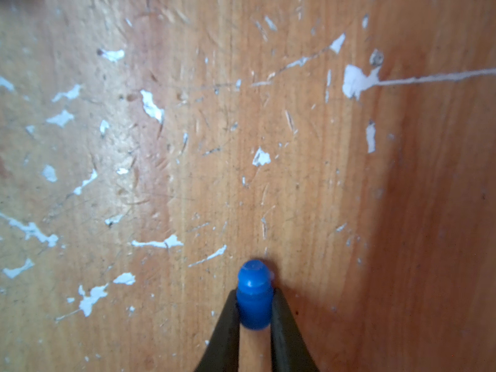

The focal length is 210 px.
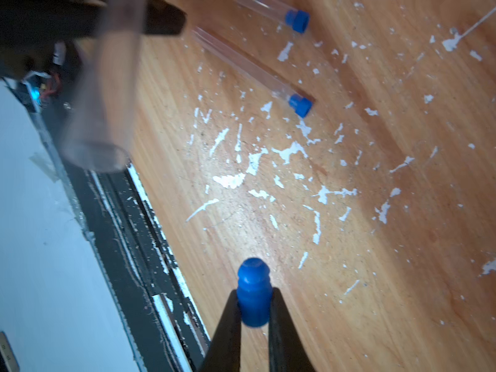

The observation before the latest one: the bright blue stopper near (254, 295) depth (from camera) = 83 mm
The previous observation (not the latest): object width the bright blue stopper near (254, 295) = 15 mm
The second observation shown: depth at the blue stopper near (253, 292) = 84 mm
